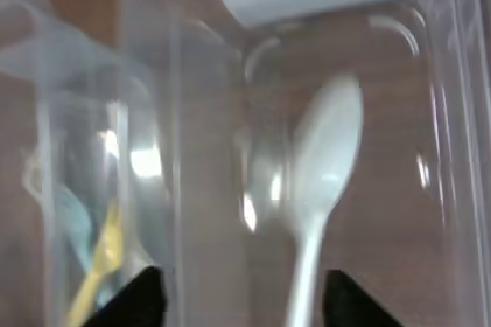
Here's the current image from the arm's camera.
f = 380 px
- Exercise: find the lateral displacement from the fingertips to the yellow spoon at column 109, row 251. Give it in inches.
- Left by 3.9 inches.
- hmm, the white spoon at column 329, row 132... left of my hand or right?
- Right.
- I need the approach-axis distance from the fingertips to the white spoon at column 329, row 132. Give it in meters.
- 0.131 meters.
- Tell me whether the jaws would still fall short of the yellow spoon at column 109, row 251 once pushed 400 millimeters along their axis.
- No.
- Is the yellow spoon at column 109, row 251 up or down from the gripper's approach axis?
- Down.
